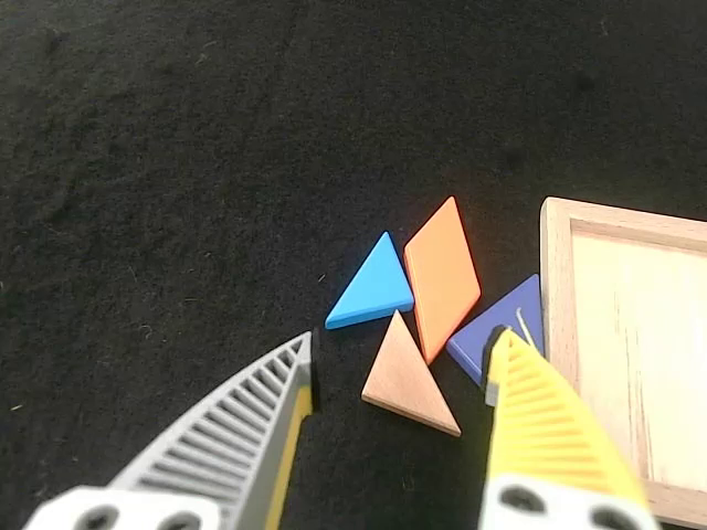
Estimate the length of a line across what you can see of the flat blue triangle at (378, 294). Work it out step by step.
True size ≈ 2.3 cm
Endpoints: (352, 277), (403, 311)
Apparent size = √((403 − 352)² + (311 − 277)²) = 61 px
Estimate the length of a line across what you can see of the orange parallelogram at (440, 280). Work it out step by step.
True size ≈ 2.6 cm
Endpoints: (411, 286), (476, 273)
Apparent size = √((476 − 411)² + (286 − 273)²) = 66 px
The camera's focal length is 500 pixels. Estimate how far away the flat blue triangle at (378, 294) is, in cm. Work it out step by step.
Distance from the camera = focal length × true size ÷ apparent size = 500 × 2.3 ÷ 61 = 18.9 cm
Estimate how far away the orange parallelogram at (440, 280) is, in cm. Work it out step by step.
Distance from the camera = focal length × true size ÷ apparent size = 500 × 2.6 ÷ 66 = 19.7 cm
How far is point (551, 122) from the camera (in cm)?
24.7
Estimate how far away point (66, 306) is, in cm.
19.1
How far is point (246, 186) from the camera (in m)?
0.222
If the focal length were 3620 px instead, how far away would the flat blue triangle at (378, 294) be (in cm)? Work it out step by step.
Distance from the camera = focal length × true size ÷ apparent size = 3620 × 2.3 ÷ 61 = 136.5 cm
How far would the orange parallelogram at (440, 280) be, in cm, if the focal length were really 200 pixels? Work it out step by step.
Distance from the camera = focal length × true size ÷ apparent size = 200 × 2.6 ÷ 66 = 7.9 cm
